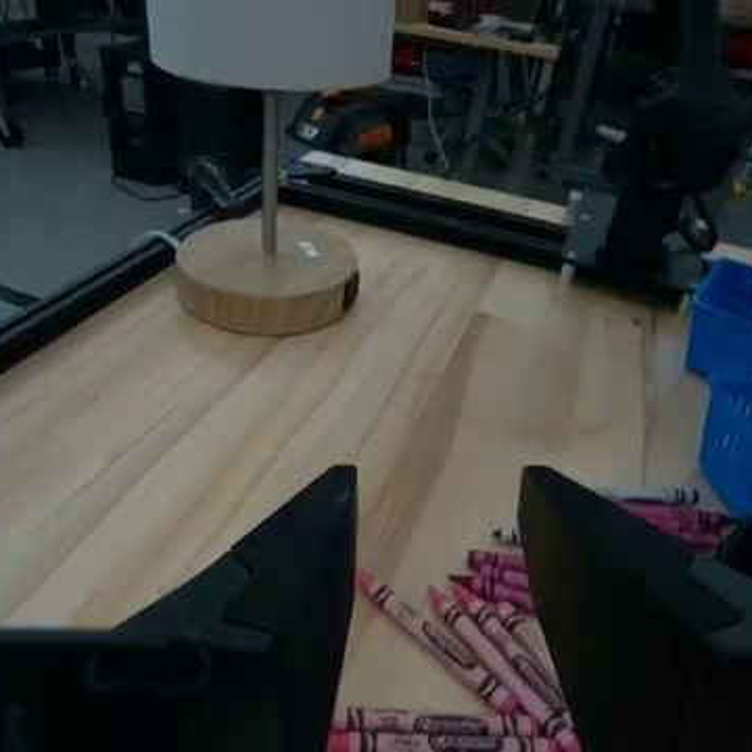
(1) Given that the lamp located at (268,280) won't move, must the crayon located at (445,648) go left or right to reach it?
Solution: Left
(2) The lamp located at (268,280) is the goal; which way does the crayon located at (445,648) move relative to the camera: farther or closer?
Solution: Farther
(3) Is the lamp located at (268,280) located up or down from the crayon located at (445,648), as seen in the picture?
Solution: Up
